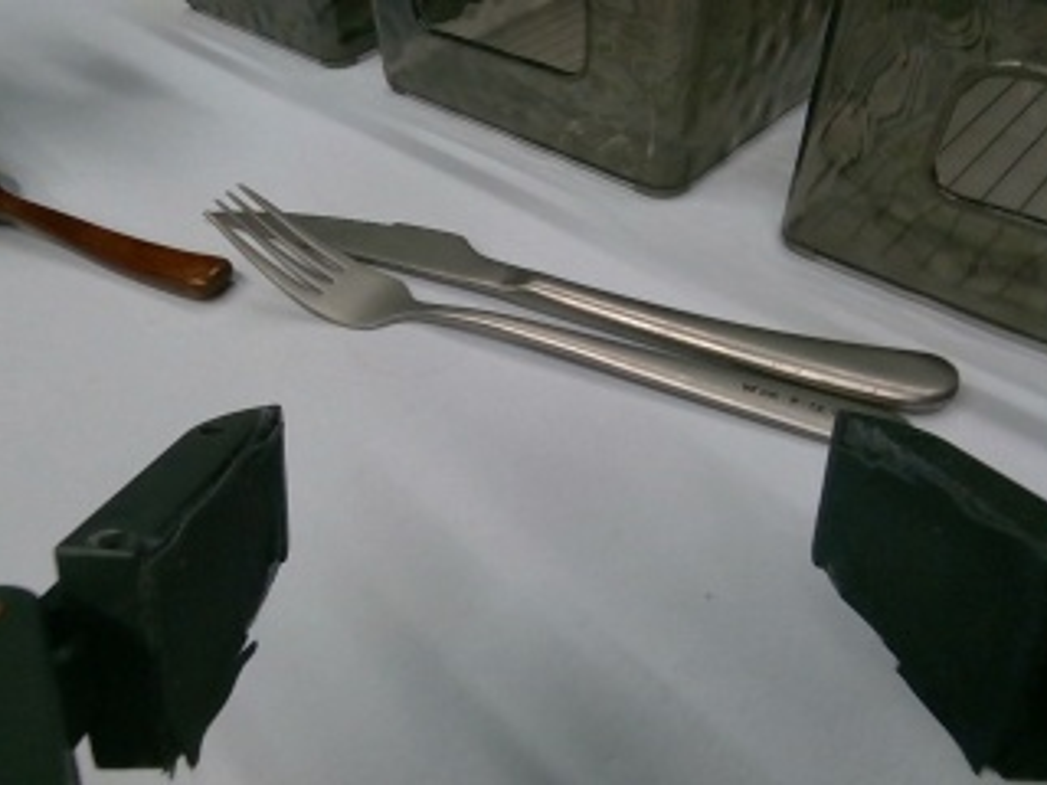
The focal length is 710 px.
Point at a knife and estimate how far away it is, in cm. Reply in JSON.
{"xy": [878, 374], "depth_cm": 16.6}
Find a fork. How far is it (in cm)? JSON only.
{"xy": [348, 292], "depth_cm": 21.0}
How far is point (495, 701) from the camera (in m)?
0.129
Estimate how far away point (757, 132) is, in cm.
24.8
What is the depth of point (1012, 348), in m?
0.172
